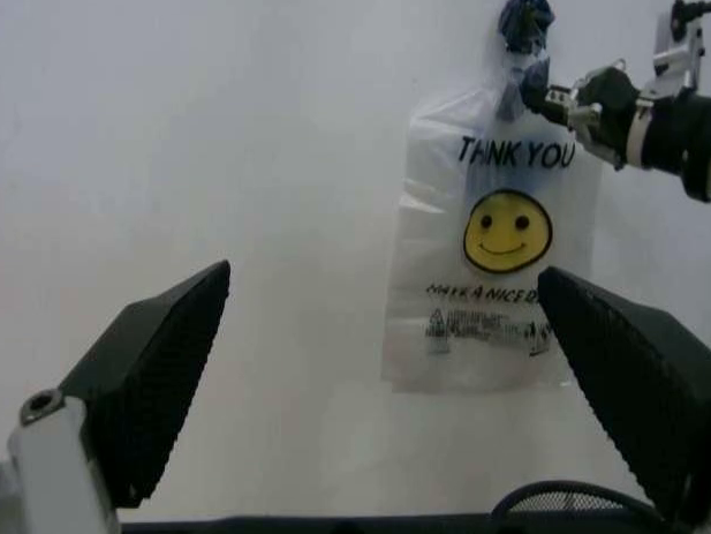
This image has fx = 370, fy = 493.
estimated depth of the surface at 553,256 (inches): 20.3
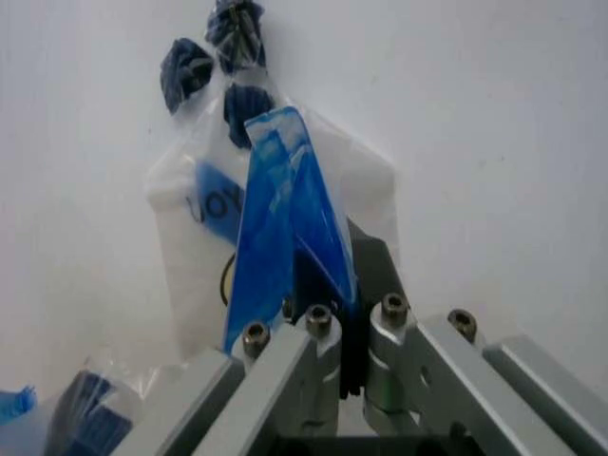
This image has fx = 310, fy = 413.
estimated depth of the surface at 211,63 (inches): 12.5
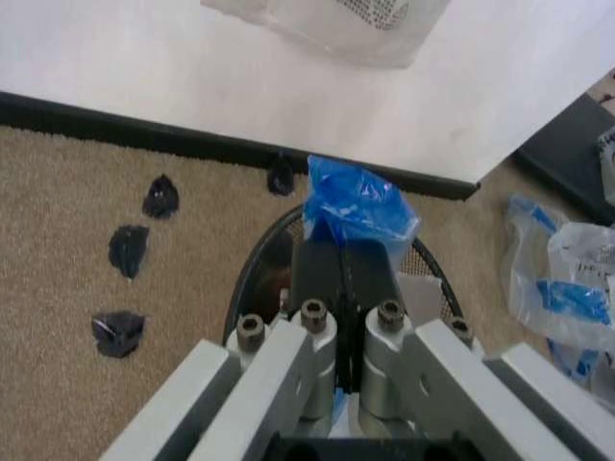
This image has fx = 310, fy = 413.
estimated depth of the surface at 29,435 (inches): 14.0
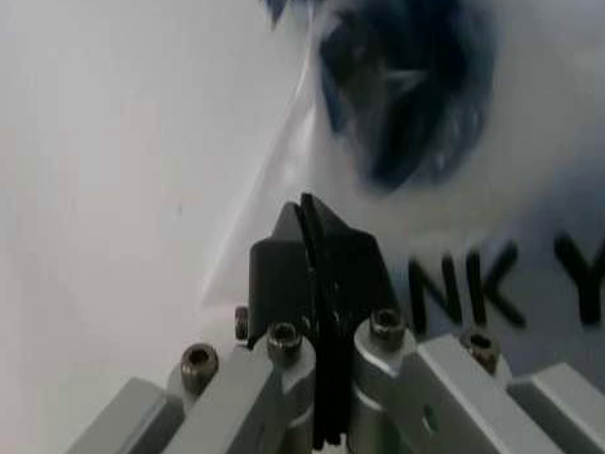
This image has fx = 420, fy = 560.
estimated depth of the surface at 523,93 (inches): 4.7
